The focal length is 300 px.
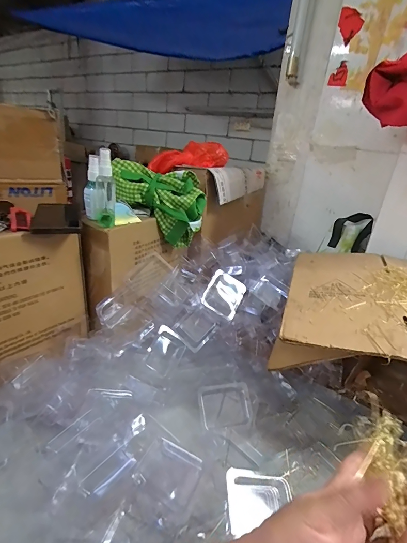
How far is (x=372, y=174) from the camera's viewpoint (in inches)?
31.88

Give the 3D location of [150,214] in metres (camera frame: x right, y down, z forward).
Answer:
(-0.122, -0.130, 0.679)

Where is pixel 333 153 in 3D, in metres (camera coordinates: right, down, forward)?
(0.379, -0.342, 0.859)

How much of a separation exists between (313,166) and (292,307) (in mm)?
572

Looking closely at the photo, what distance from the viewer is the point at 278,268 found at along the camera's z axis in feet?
2.407

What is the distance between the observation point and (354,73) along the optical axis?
0.775m

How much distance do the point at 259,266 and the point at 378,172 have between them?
42.6cm

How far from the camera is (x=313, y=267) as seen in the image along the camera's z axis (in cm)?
64.4

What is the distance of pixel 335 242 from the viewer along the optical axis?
2.682 feet

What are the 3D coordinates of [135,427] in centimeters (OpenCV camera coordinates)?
(-10.6, 24.2, 45.9)

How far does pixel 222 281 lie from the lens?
618 millimetres

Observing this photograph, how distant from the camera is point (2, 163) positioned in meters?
0.676

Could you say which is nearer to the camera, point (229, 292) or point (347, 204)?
point (229, 292)

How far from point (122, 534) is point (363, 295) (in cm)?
49.7

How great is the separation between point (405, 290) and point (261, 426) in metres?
0.337

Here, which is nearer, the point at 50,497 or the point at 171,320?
the point at 50,497

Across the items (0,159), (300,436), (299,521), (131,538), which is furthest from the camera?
(0,159)

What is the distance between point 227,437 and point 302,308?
246 millimetres

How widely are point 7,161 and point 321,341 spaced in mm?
752

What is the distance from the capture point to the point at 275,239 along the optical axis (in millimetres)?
1034

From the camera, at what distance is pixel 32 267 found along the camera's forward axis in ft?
1.713

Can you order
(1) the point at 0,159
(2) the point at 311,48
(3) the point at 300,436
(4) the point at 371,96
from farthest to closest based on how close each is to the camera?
(2) the point at 311,48 → (1) the point at 0,159 → (4) the point at 371,96 → (3) the point at 300,436
